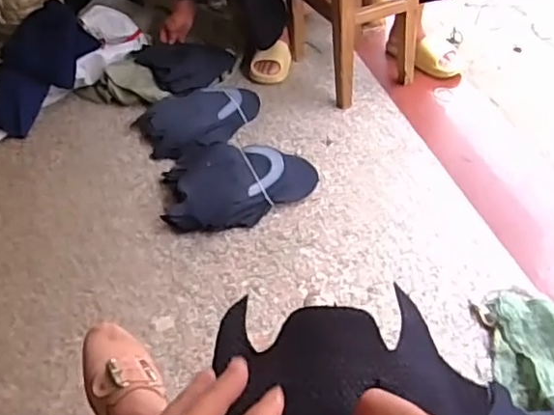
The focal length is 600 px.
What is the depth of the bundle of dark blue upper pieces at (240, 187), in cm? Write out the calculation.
Opposite edges: (163, 181), (318, 181)
True size ≈ 32.2 cm
Size in pixels = 318 - 163 = 155 px
Distance = focal length × true size / size in pixels = 600 × 32.2 / 155 = 124.6 cm
